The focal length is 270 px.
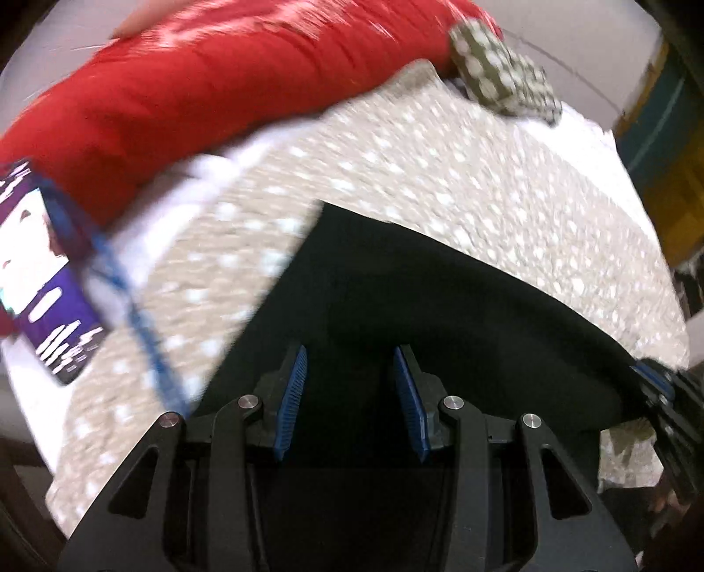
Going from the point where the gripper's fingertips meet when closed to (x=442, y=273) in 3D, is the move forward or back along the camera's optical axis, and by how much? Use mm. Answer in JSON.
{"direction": "forward", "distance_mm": 34}

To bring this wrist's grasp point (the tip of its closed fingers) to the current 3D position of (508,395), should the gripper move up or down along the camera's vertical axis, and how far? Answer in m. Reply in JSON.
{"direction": "down", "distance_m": 0.030}

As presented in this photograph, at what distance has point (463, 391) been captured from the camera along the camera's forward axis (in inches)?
5.20

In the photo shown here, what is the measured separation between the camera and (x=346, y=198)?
203 millimetres

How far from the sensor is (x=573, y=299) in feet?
0.639

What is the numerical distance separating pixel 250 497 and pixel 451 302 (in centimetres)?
14.4

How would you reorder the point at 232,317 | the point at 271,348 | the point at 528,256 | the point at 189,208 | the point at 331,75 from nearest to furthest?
the point at 271,348, the point at 232,317, the point at 189,208, the point at 528,256, the point at 331,75

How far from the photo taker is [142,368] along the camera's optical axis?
0.124m

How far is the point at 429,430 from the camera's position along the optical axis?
67 mm

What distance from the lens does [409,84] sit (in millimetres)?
324

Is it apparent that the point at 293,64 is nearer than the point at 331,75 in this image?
Yes

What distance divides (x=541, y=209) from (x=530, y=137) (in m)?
0.235

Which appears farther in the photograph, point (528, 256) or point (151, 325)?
point (528, 256)

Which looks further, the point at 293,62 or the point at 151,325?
the point at 293,62

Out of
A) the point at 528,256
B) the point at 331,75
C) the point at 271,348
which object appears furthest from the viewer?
the point at 331,75

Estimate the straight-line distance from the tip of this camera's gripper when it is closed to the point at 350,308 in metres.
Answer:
0.028

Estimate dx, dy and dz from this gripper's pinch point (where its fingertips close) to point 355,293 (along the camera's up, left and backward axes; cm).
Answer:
(3.2, -0.4, -2.0)

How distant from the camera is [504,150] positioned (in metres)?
0.293

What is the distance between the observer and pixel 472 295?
0.522 feet

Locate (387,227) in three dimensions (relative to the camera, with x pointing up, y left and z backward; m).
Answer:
(0.041, -0.026, -0.181)

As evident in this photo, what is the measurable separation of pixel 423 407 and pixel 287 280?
10.9 centimetres

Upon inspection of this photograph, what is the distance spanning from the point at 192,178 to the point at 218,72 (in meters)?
0.100

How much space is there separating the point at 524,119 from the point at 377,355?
0.596m

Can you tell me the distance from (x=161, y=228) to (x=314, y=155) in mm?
149

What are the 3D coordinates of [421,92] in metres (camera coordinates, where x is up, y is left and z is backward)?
(0.316, -0.117, -0.342)

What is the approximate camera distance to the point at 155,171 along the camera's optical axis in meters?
0.181

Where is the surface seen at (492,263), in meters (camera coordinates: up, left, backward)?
(0.020, -0.117, -0.199)
